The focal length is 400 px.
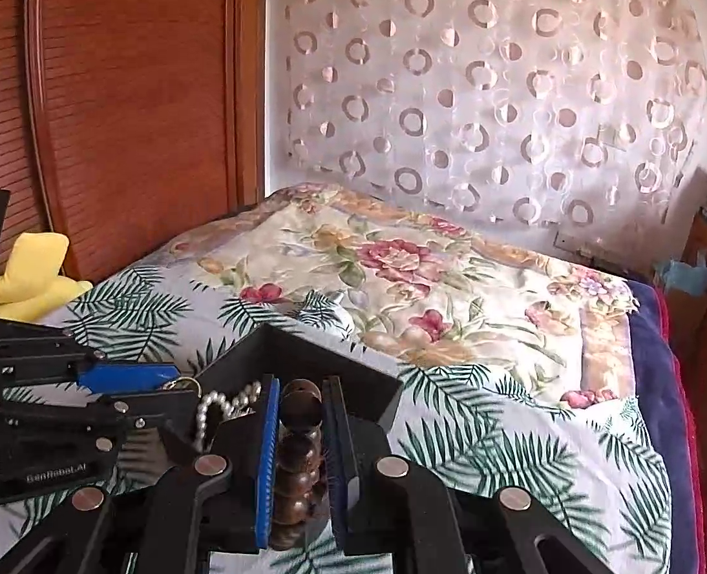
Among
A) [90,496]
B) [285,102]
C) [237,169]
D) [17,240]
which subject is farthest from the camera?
[285,102]

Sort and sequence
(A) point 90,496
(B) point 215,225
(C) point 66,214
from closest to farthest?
(A) point 90,496, (C) point 66,214, (B) point 215,225

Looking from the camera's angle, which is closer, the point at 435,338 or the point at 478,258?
the point at 435,338

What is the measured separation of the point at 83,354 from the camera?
17.5 cm

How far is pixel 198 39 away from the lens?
983mm

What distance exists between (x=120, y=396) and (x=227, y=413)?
0.449ft

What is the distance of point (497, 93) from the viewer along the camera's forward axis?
168.4 centimetres

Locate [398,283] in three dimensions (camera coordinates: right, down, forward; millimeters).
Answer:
(118, -10, 1044)

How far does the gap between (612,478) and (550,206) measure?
1832 mm

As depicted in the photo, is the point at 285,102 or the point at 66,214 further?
the point at 285,102

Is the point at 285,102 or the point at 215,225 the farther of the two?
the point at 285,102

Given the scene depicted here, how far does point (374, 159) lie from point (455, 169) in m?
0.45

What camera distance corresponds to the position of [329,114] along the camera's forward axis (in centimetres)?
207.8

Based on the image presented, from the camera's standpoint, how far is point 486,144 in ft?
6.00

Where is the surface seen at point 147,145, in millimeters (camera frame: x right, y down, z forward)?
(-571, -407, 967)

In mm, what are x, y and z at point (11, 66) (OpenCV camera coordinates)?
(-721, -496, 521)

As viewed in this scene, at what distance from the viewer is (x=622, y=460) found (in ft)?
0.91

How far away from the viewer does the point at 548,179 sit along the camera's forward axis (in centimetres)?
176.6

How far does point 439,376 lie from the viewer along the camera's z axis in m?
0.36

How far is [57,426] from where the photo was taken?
121 mm

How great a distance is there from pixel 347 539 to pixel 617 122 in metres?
2.08

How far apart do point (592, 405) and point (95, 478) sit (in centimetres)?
84.6

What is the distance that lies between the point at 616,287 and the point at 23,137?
68.55 inches
